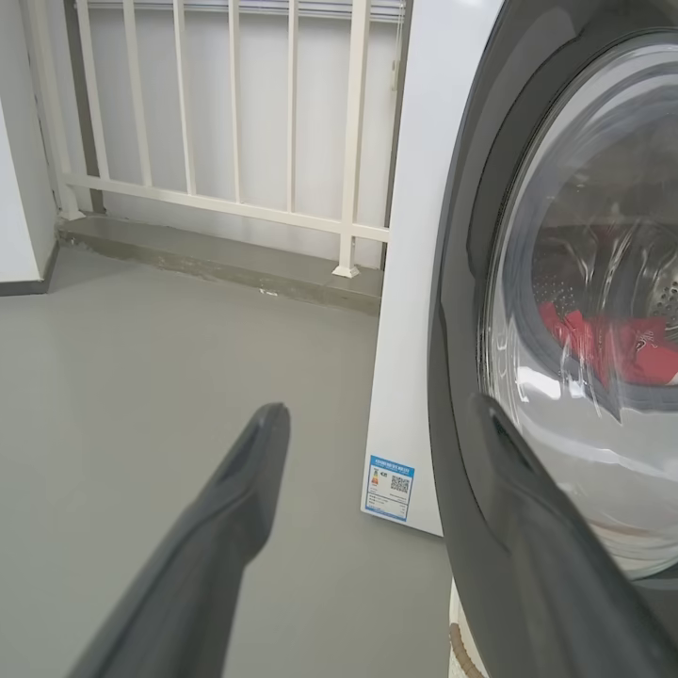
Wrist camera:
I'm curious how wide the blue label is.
6.2 cm
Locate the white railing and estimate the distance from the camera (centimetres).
[232, 140], 118.2 cm
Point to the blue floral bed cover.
no blue floral bed cover in view
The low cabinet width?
no low cabinet in view
